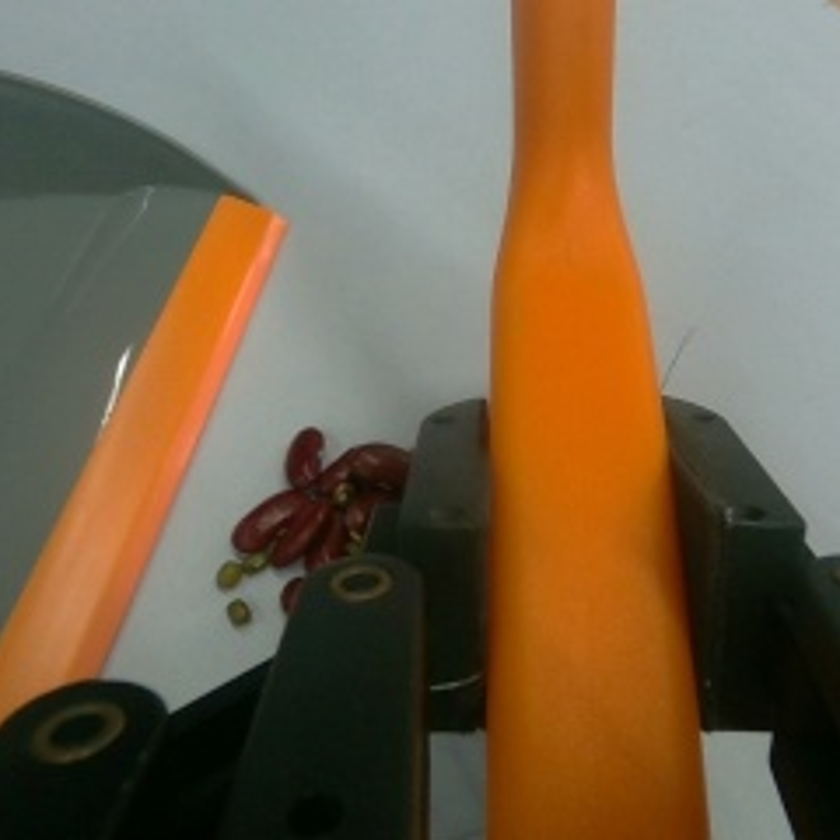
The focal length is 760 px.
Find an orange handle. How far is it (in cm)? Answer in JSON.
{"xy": [589, 701], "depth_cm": 7.4}
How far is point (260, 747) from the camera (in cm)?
5.2
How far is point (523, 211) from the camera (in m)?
0.121
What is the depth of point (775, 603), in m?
0.075
